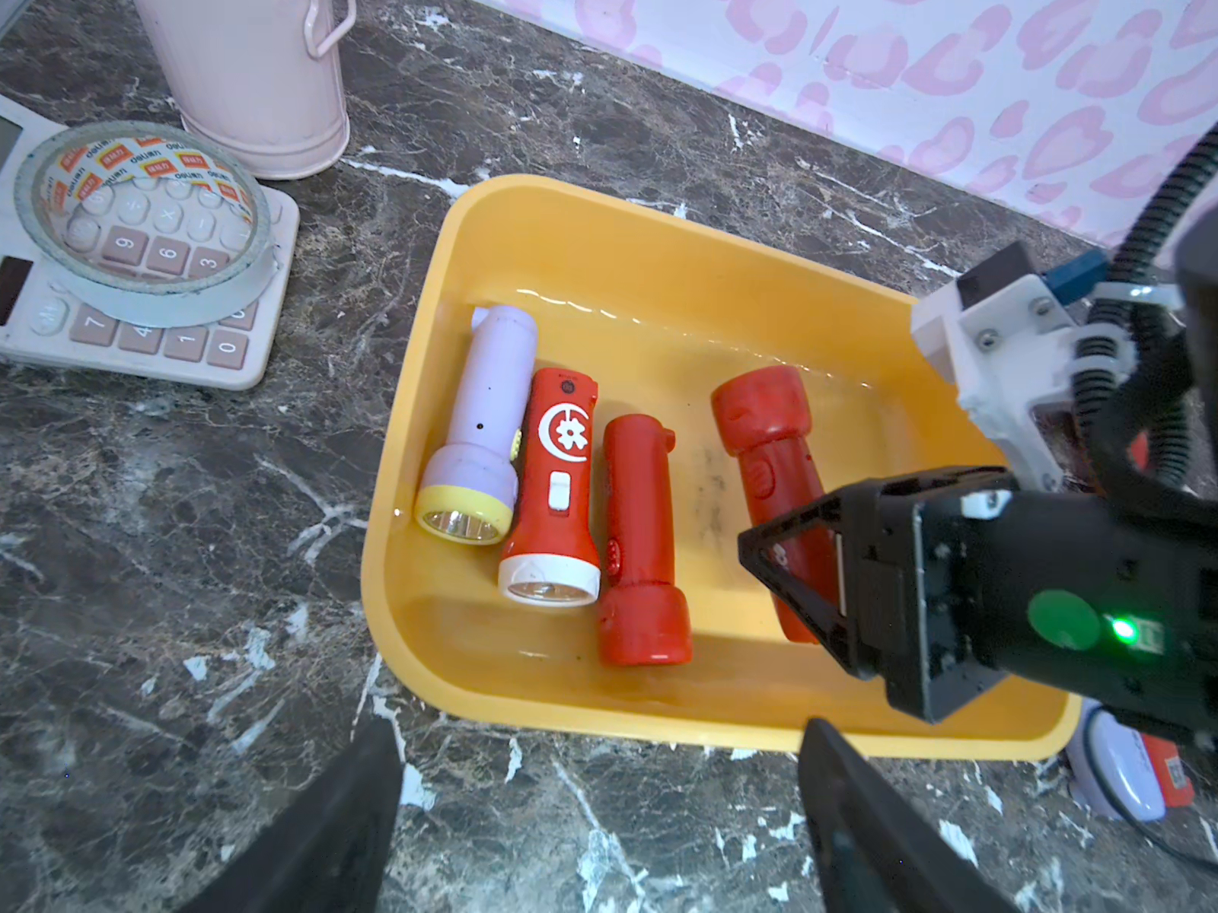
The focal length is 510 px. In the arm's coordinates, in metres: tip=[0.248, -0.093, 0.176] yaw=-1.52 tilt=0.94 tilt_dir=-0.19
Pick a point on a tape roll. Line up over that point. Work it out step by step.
Tape roll: pixel (142, 212)
Where the gripper would land: (513, 725)
Error right in the image ≈ -0.192 m
Error up in the image ≈ 0.216 m
Image right, in the arm's axes = (cos(yaw), sin(yaw)) = (cos(-1.52), sin(-1.52)) = (0.051, -0.999)
Image up, in the arm's axes = (-sin(yaw), cos(yaw)) = (0.999, 0.051)
Move = error right × image right + error up × image up = -0.192 × (0.051, -0.999) + 0.216 × (0.999, 0.051) = (0.206, 0.203) m
Goal = tip + move = (0.248, -0.093) + (0.206, 0.203) = (0.454, 0.110) m
Distance to move = √(0.206² + 0.203²) = 0.289 m
Lined up before moving (within 0.02 m)? 0.289 ≥ 0.02, so no
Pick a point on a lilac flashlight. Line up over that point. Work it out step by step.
Lilac flashlight: pixel (480, 427)
Where the gripper would land: (513, 725)
Error right in the image ≈ -0.019 m
Error up in the image ≈ 0.120 m
Image right, in the arm's axes = (cos(yaw), sin(yaw)) = (cos(-1.52), sin(-1.52)) = (0.051, -0.999)
Image up, in the arm's axes = (-sin(yaw), cos(yaw)) = (0.999, 0.051)
Move = error right × image right + error up × image up = -0.019 × (0.051, -0.999) + 0.120 × (0.999, 0.051) = (0.119, 0.025) m
Goal = tip + move = (0.248, -0.093) + (0.119, 0.025) = (0.367, -0.068) m
Distance to move = √(0.119² + 0.025²) = 0.122 m
Lined up before moving (within 0.02 m)? 0.122 ≥ 0.02, so no
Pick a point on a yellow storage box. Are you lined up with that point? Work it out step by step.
Yellow storage box: pixel (594, 261)
Where the gripper would land: (513, 725)
Error right in the image ≈ 0.038 m
Error up in the image ≈ 0.234 m
Image right, in the arm's axes = (cos(yaw), sin(yaw)) = (cos(-1.52), sin(-1.52)) = (0.051, -0.999)
Image up, in the arm's axes = (-sin(yaw), cos(yaw)) = (0.999, 0.051)
Move = error right × image right + error up × image up = 0.038 × (0.051, -0.999) + 0.234 × (0.999, 0.051) = (0.236, -0.026) m
Goal = tip + move = (0.248, -0.093) + (0.236, -0.026) = (0.484, -0.119) m
Distance to move = √(0.236² + (-0.026)²) = 0.237 m
Lined up (within 0.02 m)? 0.237 ≥ 0.02, so no
